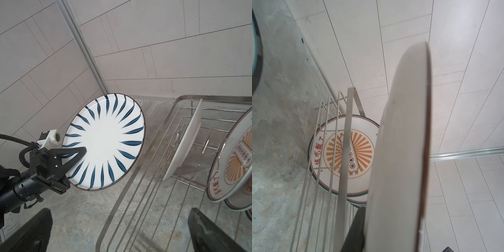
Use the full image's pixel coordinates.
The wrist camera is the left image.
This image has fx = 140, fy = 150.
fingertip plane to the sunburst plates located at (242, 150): 15 cm
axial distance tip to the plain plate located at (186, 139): 15 cm
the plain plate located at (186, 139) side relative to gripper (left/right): right
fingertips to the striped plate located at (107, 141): 21 cm
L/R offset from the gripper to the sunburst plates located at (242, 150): right: 23 cm
